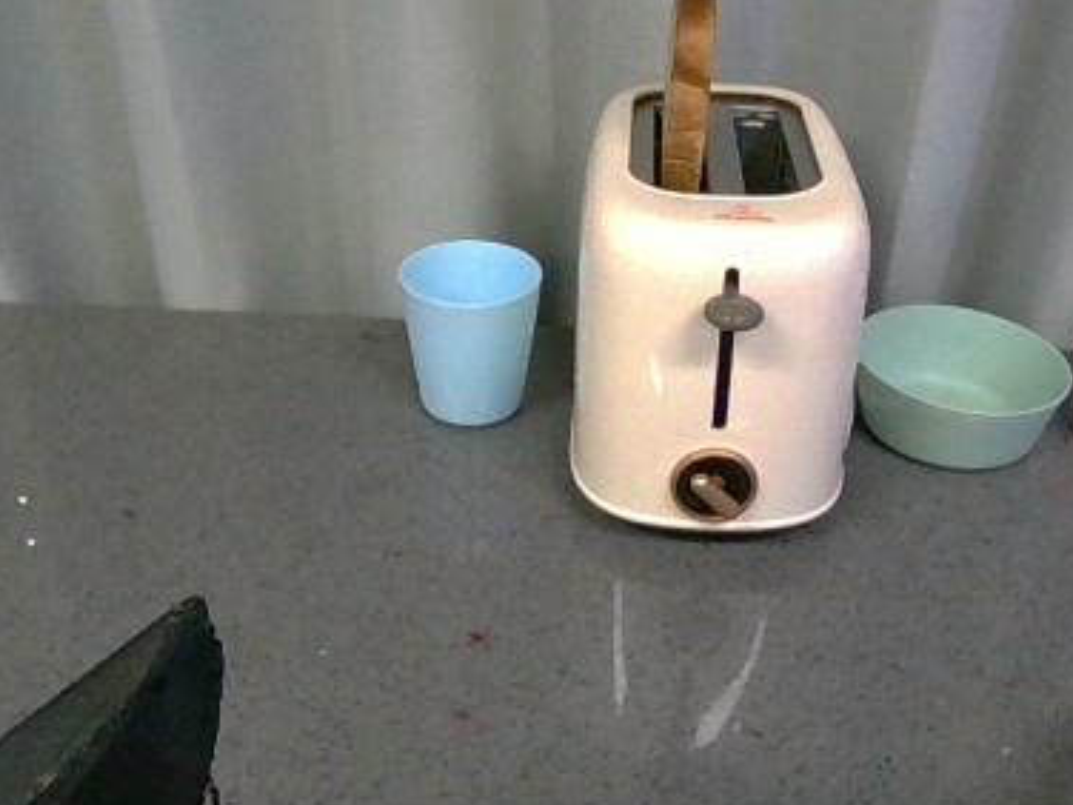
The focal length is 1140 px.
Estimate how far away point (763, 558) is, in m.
0.55
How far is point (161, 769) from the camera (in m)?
0.09
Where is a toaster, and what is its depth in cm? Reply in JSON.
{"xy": [720, 292], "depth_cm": 47.9}
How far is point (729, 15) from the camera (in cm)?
64.8
